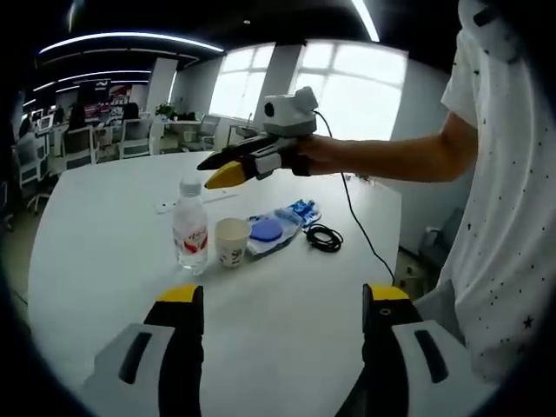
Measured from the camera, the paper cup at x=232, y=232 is 33 centimetres away.
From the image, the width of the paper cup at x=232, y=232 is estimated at 6 centimetres.
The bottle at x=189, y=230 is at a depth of 24 centimetres.
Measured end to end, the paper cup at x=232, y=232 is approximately 10 centimetres.
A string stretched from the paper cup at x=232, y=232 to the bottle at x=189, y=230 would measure 9 centimetres.
